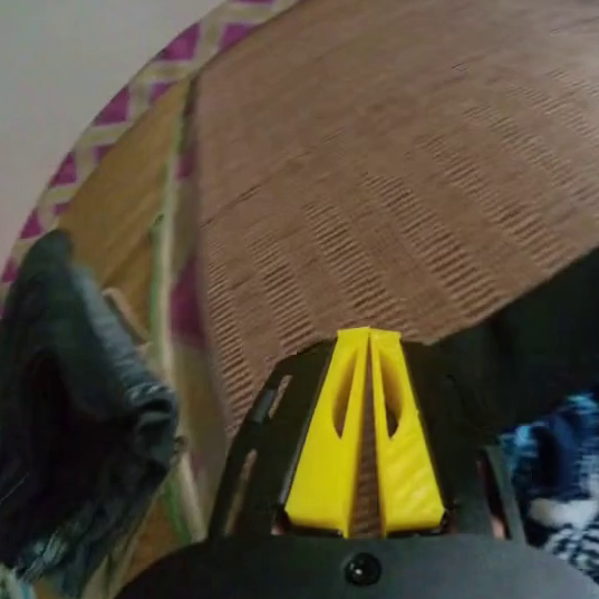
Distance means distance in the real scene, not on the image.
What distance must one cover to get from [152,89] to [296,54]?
51.99 inches

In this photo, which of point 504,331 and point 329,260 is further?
point 329,260

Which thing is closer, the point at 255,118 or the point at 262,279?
the point at 262,279

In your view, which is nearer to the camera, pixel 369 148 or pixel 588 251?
pixel 588 251

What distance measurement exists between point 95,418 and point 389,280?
0.309 m

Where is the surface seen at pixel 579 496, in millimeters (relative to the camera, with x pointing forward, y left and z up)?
(128, -185, -135)

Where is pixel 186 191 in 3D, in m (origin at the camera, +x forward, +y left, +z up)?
(0.667, 0.253, 0.236)

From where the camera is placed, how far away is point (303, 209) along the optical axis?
418 millimetres

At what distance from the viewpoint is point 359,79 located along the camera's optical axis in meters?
0.527

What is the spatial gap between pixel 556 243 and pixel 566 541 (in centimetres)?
25.1

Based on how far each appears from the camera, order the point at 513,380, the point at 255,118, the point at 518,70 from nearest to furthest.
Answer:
1. the point at 513,380
2. the point at 518,70
3. the point at 255,118

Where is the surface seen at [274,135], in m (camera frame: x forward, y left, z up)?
(0.570, 0.058, 0.312)

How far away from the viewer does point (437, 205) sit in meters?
0.308

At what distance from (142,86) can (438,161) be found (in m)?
2.031

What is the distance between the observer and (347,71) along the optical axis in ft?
1.872

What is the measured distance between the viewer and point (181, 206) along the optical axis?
25.52 inches

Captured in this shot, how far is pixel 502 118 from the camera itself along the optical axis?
31.3cm

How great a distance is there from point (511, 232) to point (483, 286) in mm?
65

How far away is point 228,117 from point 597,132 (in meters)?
0.801

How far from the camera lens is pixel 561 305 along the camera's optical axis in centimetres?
19.6

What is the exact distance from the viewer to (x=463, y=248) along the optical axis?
27.1 centimetres

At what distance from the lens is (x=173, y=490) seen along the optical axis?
0.347 meters

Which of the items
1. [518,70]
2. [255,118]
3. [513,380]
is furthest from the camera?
[255,118]
